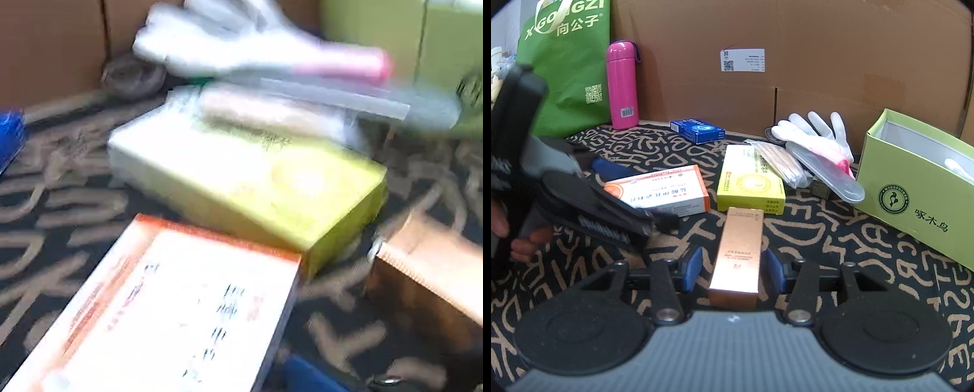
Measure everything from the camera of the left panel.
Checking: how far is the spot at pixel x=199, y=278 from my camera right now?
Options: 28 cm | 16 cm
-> 16 cm
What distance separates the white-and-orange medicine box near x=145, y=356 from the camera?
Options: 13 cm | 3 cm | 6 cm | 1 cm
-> 13 cm
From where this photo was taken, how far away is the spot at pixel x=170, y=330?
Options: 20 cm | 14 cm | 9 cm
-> 14 cm
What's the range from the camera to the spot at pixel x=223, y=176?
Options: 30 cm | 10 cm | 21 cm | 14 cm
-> 21 cm
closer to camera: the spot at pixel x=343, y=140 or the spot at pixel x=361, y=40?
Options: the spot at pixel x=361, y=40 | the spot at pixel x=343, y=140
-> the spot at pixel x=343, y=140
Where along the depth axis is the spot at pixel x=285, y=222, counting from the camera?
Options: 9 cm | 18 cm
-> 18 cm
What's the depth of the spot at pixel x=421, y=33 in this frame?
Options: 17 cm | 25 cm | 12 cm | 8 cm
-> 25 cm
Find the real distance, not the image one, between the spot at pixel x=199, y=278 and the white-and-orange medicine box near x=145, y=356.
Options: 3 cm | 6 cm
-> 3 cm
